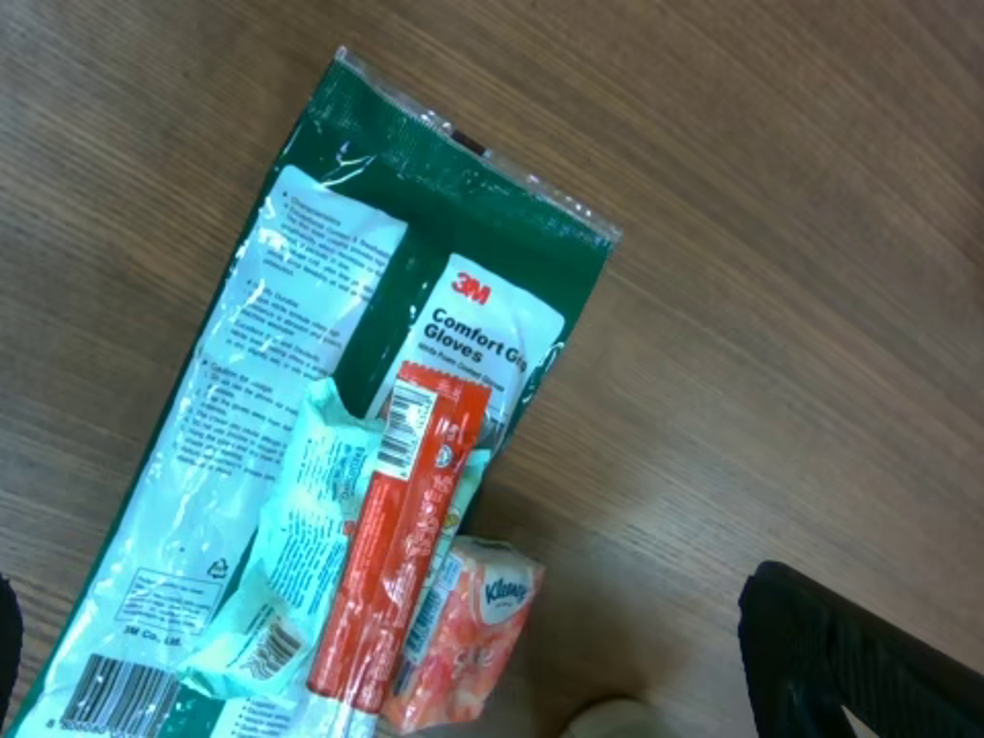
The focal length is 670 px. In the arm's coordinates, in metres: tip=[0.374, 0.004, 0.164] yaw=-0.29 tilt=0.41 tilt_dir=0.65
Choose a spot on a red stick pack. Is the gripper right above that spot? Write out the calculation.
Red stick pack: at (437, 400)
Where the gripper would land: (283, 408)
Error right in the image ≈ 0.050 m
Error up in the image ≈ 0.008 m
Image right, in the arm's axes = (cos(yaw), sin(yaw)) = (cos(-0.29), sin(-0.29)) = (0.958, -0.286)
Image up, in the arm's axes = (-sin(yaw), cos(yaw)) = (0.286, 0.958)
Move = error right * image right + error up * image up = 0.050 * (0.958, -0.286) + 0.008 * (0.286, 0.958) = (0.050, -0.007) m
New position = tip + move = (0.374, 0.004) + (0.050, -0.007) = (0.424, -0.003) m
Distance to move = sqrt(0.050^2 + (-0.007)^2) = 0.050 m
Lined up (within 0.02 m)? 0.050 >= 0.02, so no
